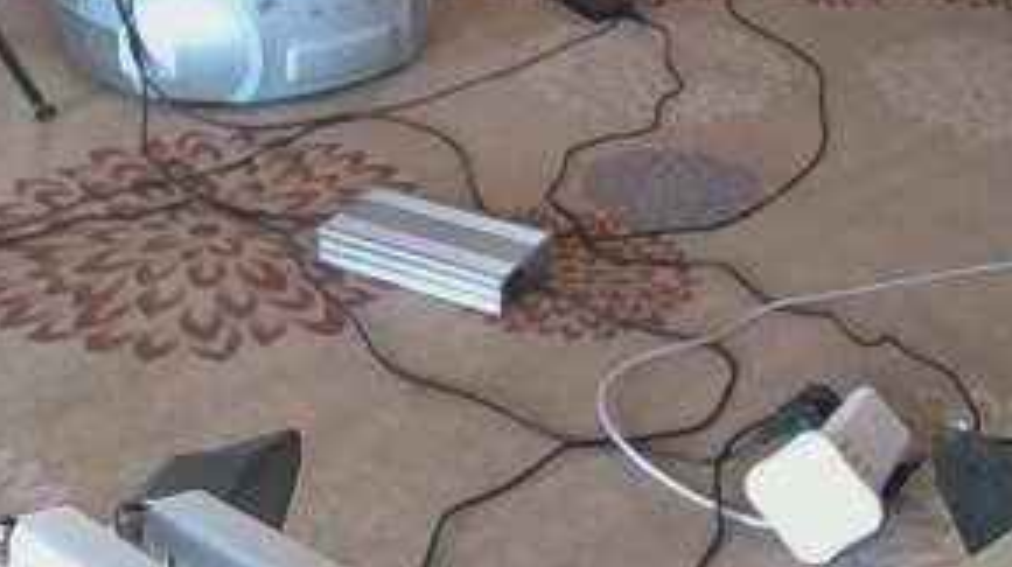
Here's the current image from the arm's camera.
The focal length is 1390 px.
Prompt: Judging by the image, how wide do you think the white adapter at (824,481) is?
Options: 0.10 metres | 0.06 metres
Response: 0.10 metres

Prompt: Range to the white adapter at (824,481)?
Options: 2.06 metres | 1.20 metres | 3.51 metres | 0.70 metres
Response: 1.20 metres

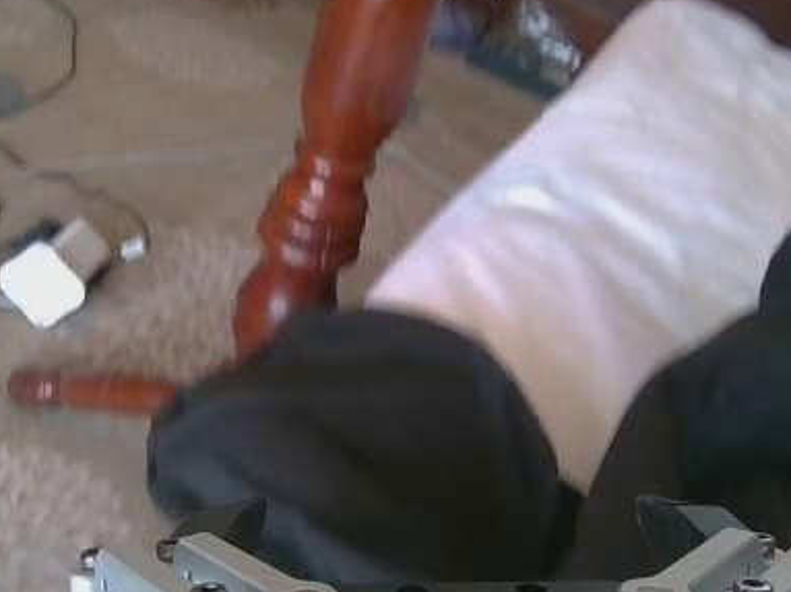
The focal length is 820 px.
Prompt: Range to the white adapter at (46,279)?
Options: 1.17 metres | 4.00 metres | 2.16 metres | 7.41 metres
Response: 1.17 metres

